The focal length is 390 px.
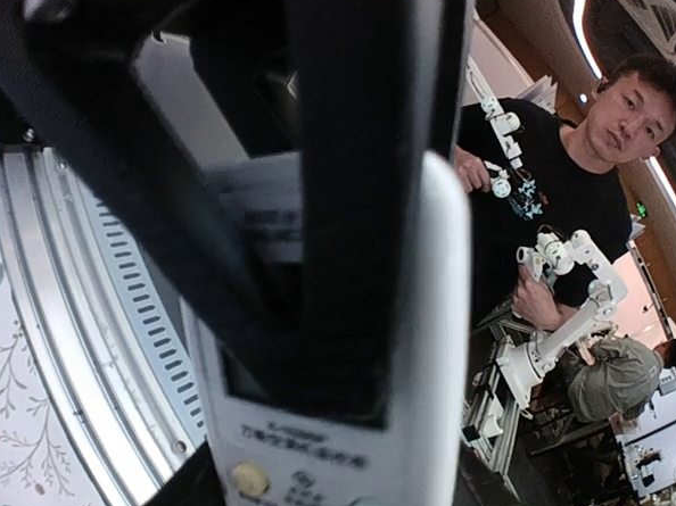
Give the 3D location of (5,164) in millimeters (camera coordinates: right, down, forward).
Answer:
(-298, -79, 253)

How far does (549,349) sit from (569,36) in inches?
154.73

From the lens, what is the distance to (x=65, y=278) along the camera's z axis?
0.262 m

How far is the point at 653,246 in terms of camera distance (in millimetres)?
3251

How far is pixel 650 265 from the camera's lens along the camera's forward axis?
10.727 feet

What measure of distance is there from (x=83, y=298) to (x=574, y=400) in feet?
8.802

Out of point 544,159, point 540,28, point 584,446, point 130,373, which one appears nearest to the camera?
point 130,373

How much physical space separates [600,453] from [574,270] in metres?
3.219

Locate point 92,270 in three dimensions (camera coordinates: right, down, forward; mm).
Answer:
(-208, 15, 285)

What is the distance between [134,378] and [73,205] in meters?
0.166

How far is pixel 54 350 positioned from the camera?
0.228m

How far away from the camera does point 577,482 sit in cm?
284.1

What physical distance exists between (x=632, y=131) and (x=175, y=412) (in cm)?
83.9

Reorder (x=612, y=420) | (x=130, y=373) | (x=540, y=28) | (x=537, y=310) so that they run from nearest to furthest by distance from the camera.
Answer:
(x=130, y=373) < (x=537, y=310) < (x=612, y=420) < (x=540, y=28)

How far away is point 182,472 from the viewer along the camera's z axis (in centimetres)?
6.9

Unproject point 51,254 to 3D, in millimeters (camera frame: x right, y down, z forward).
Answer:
(-236, 1, 261)

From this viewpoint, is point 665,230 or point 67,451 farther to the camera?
point 665,230

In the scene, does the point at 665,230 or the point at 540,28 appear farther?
the point at 540,28

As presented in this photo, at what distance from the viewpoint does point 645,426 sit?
236.7 cm

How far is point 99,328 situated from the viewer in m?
0.267

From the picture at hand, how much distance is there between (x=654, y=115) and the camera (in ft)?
1.736

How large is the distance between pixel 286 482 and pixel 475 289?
0.881 metres

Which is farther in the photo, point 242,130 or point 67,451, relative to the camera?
point 67,451
